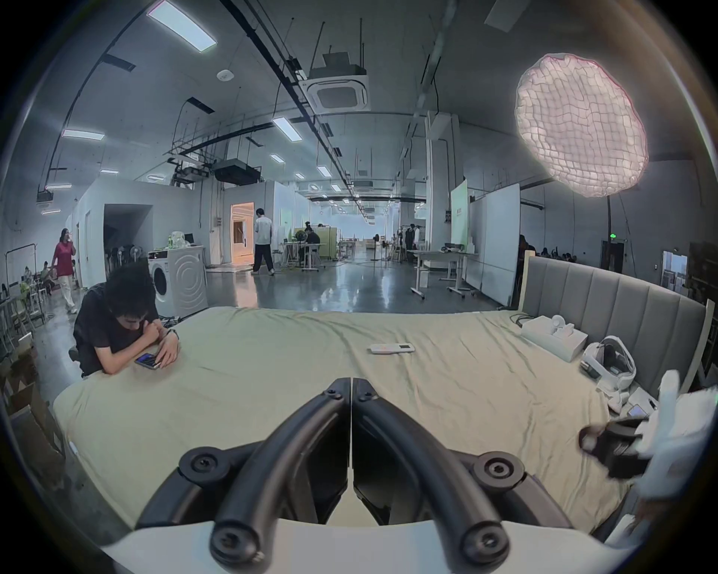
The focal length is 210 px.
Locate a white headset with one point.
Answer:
(608, 362)

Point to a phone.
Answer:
[147,360]

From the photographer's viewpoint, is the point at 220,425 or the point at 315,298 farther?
the point at 315,298

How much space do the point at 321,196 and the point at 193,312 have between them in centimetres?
603.9

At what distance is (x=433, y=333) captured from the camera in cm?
86.1

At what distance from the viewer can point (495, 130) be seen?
468.5 cm

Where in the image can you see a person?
(116, 319)

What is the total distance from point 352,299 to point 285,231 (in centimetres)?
501.3

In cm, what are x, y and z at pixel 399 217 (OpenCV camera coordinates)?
(135.8, -237.4, 679.2)

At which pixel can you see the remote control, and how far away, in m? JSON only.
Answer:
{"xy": [391, 348], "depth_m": 0.727}

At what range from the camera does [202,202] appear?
5.653m

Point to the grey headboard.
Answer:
[620, 307]

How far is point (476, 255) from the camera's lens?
3.484 m

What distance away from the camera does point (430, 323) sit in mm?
985

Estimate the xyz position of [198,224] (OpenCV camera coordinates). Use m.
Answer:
(-5.546, -2.215, 5.769)

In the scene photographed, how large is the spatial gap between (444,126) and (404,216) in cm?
339.2

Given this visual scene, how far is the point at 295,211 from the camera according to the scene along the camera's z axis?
284.01 inches

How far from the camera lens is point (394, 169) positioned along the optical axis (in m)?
7.138

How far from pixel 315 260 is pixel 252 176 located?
374.2cm

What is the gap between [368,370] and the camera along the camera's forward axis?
605mm

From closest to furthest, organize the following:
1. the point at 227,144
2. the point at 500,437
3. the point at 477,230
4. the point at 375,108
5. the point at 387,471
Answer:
the point at 387,471, the point at 500,437, the point at 477,230, the point at 375,108, the point at 227,144

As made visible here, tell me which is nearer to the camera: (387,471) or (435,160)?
(387,471)
